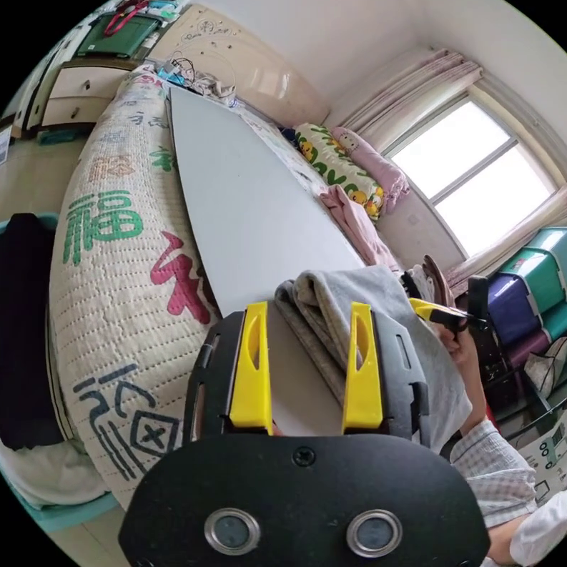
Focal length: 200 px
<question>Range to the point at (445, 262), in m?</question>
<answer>The point at (445, 262) sits about 2.4 metres away.</answer>
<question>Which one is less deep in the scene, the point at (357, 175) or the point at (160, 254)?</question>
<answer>It looks like the point at (160, 254) is nearer.</answer>
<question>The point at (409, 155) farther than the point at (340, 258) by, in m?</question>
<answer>Around 2.0 metres deeper.</answer>
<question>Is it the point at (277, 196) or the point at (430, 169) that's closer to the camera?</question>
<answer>The point at (277, 196), by the look of it.</answer>
